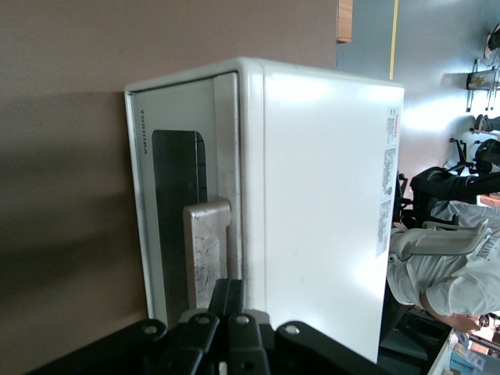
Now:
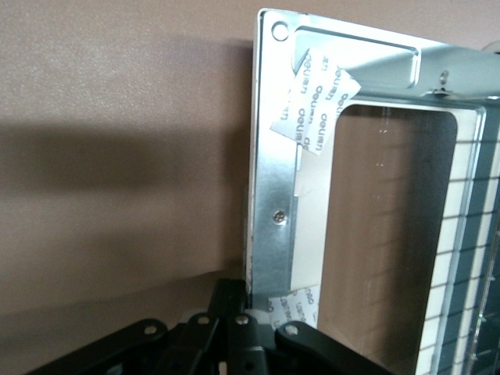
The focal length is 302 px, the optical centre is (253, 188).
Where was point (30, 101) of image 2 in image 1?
out of view
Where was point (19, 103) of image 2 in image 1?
out of view
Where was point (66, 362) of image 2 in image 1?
on the gripper
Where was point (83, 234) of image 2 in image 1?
out of view
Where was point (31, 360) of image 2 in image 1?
out of view
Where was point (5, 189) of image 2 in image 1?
out of view
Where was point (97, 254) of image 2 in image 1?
out of view
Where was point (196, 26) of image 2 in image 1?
out of view
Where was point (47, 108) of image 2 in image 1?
out of view
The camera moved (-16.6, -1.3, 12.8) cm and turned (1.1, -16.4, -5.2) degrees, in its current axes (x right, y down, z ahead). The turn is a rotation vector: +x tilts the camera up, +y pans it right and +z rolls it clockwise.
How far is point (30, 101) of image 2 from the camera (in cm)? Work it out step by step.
In image 1: out of view, so can't triangulate
Depth by eye ≈ 11.6 cm
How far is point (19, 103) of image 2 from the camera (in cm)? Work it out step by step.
In image 1: out of view, so can't triangulate
Depth by eye ≈ 11.4 cm
